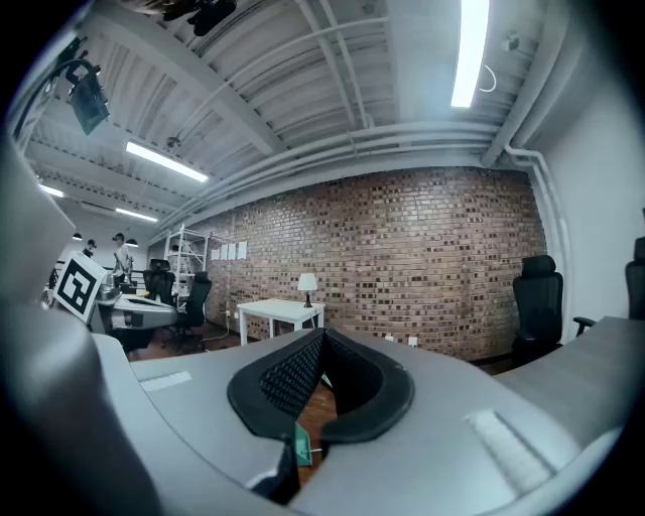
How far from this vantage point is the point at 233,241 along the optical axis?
2.554m

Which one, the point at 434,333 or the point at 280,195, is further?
the point at 280,195

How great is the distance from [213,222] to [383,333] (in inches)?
152.17

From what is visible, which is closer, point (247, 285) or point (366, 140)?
point (366, 140)

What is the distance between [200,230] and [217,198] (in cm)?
130.9

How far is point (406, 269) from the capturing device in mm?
1494

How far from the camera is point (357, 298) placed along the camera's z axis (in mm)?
1647

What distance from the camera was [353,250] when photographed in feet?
5.683

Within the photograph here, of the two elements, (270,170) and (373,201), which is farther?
(270,170)

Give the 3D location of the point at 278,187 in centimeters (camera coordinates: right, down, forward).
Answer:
(-74.7, -109.5, 227.2)

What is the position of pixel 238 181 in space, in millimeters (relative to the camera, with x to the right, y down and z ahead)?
(-1421, -1213, 2150)

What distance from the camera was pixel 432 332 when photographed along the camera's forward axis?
1298 millimetres

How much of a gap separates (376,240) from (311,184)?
1218 mm

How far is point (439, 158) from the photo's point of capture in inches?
56.16

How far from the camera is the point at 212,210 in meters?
3.026

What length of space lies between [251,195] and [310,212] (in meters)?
1.355

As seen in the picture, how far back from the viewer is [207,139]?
1.559 m
